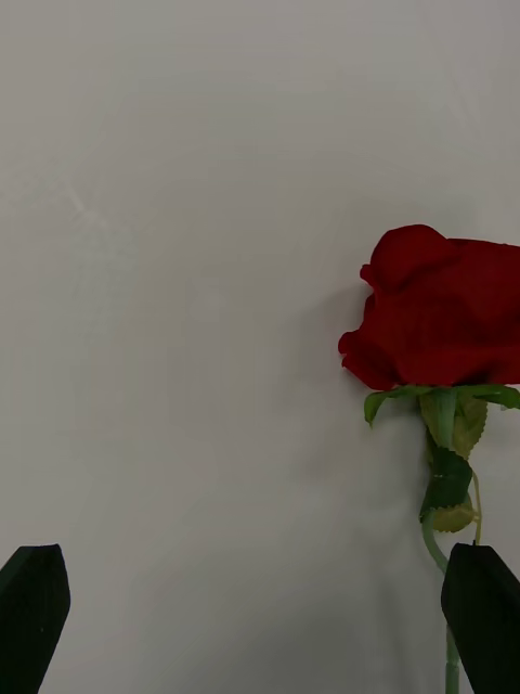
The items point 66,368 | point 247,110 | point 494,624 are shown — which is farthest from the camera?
point 247,110

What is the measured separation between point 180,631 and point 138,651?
0.060ft

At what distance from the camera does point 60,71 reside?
0.20 m

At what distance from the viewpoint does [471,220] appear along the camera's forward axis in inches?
9.08

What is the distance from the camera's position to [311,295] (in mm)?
209

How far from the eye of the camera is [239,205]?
8.17 inches

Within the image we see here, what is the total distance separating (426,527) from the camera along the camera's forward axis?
0.18 m

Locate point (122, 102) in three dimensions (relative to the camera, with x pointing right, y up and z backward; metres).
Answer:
(-0.065, 0.118, -0.204)

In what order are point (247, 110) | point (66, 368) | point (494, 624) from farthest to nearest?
1. point (247, 110)
2. point (66, 368)
3. point (494, 624)

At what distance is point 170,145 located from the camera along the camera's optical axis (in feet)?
0.67

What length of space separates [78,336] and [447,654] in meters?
0.23

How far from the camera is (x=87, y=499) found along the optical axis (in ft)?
0.59

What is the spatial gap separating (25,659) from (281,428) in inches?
5.17

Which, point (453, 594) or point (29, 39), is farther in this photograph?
point (29, 39)

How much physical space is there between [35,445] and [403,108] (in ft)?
0.82

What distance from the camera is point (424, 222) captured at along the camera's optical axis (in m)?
0.23

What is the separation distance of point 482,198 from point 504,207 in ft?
0.05

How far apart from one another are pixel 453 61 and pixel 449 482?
233 millimetres

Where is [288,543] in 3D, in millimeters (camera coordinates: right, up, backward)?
(14, -89, -192)

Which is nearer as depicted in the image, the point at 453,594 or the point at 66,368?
the point at 453,594

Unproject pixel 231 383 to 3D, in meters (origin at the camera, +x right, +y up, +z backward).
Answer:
(-0.012, -0.017, -0.196)

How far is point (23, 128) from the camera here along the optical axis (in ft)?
0.64

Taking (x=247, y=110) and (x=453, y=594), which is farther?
(x=247, y=110)
